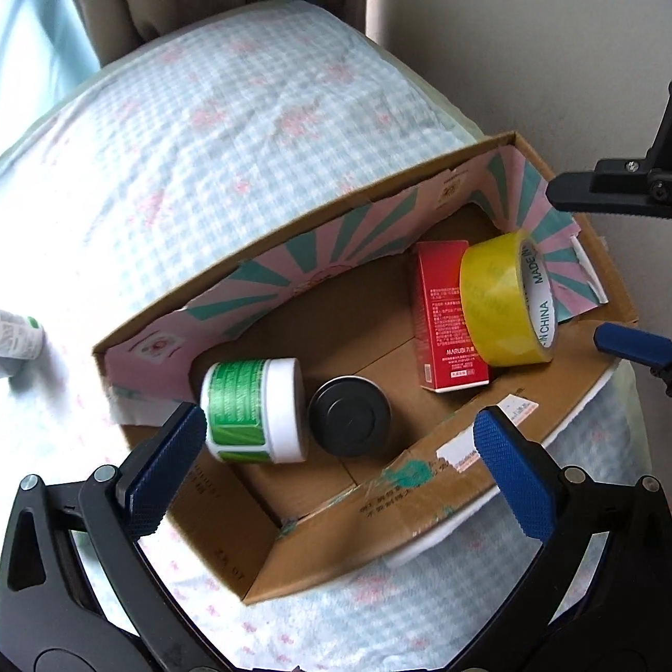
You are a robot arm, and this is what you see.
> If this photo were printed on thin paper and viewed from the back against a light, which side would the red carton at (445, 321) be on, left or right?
left
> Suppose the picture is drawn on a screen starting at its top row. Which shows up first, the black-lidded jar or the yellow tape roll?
the yellow tape roll
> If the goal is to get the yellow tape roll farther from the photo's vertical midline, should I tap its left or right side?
left
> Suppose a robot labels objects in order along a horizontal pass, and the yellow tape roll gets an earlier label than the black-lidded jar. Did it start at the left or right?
right
